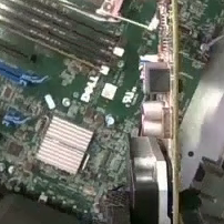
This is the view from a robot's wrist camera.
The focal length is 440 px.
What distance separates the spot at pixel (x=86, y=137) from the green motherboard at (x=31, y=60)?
3.5 inches
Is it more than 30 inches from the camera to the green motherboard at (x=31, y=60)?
no
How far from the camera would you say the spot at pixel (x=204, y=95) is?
16.8 inches
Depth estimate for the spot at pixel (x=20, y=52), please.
16.1 inches
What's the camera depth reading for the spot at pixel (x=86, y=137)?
16.4 inches
